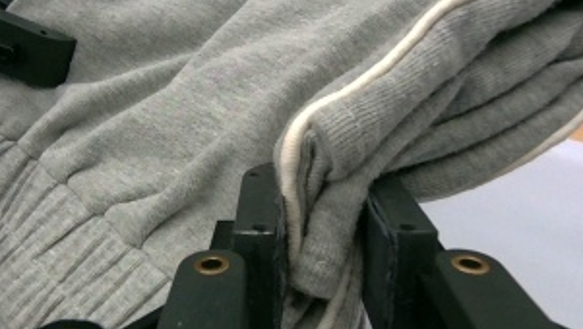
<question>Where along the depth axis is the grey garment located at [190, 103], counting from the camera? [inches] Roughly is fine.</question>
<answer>About 5 in.</answer>
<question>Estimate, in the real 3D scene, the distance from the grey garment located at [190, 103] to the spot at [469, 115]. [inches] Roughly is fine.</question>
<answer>About 3 in.</answer>
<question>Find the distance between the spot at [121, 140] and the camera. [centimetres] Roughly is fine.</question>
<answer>About 14 cm.</answer>
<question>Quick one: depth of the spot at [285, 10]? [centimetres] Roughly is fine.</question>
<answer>About 13 cm.</answer>
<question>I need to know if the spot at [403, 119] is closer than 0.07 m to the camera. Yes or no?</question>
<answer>No.</answer>
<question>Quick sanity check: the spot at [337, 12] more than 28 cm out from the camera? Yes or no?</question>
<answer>No.</answer>
